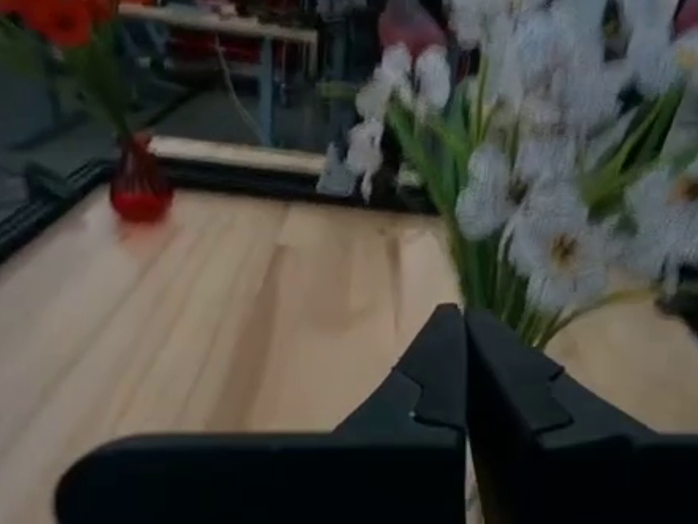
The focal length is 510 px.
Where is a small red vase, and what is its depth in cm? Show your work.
Pixel: (140, 186)
Endpoints: (120, 143), (152, 221)
Size in the image = √((152 - 120)² + (221 - 143)²) = 84 px
Actual size ≈ 9.4 cm
Depth = focal length × actual size / size in the image = 510 × 9.4 / 84 = 57.1 cm
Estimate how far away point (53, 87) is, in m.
3.13
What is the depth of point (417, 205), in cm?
74.3
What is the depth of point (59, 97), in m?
3.22
